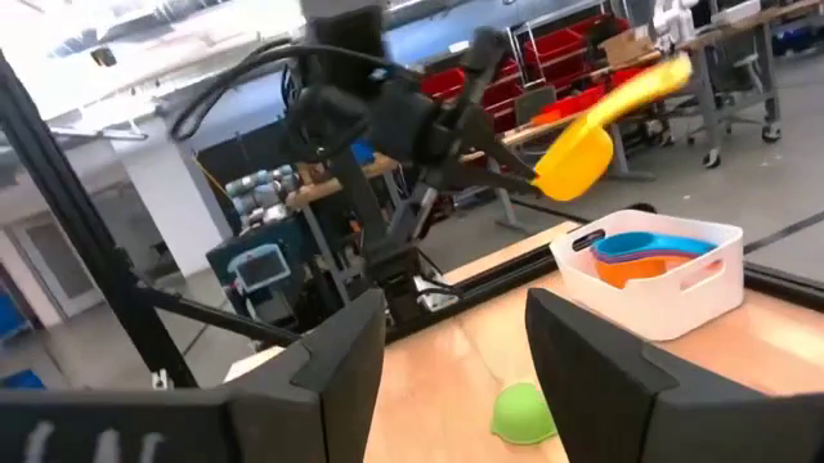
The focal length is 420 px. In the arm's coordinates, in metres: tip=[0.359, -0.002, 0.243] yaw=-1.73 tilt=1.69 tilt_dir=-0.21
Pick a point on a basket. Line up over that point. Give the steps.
Basket: pixel (670, 278)
Going straight down, the gripper lands: below the picture
Gap right in the picture ≈ 0.190 m
Gap up in the picture ≈ 0.283 m
Picture right, in the arm's axes = (cos(yaw), sin(yaw)) = (cos(-1.73), sin(-1.73)) = (-0.159, -0.987)
Picture up, in the arm's axes = (-sin(yaw), cos(yaw)) = (0.987, -0.159)
Move = gap right × picture right + gap up × picture up = 0.190 × (-0.159, -0.987) + 0.283 × (0.987, -0.159) = (0.249, -0.233) m
Goal = tip + move = (0.359, -0.002) + (0.249, -0.233) = (0.608, -0.235) m
Length of the move = √(0.249² + (-0.233)²) = 0.341 m
Already lined up (within 0.02 m)? 0.341 ≥ 0.02, so no
